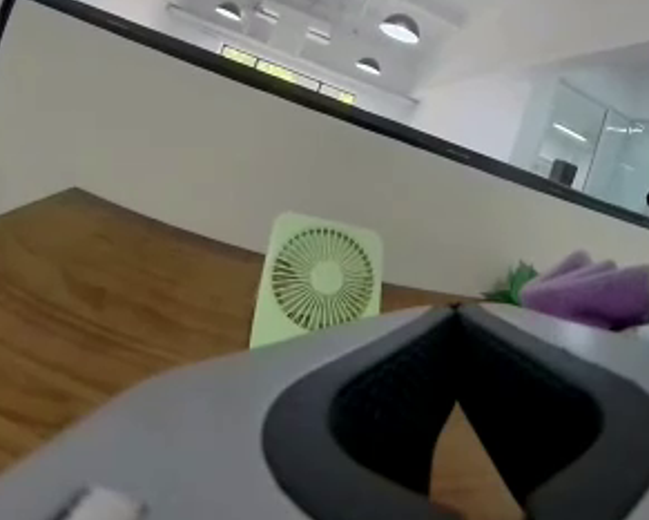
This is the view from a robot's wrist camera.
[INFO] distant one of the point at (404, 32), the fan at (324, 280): The point at (404, 32).
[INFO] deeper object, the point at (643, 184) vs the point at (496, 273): The point at (643, 184).
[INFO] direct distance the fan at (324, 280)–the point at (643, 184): 4.52 metres.
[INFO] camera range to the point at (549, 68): 2.44 metres.
